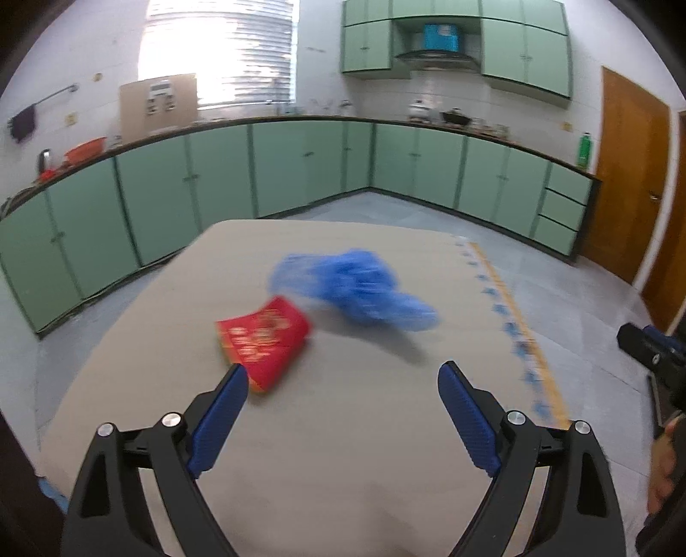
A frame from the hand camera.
Between the beige-covered table at (343, 449) and the spot at (190, 184), which is nearer the lens?
beige-covered table at (343, 449)
Depth reading at the spot at (444, 303), in centimeters? Digits only.
31.7
Need the farther of the spot at (442, 411) and the spot at (468, 225) from the camera.
spot at (468, 225)
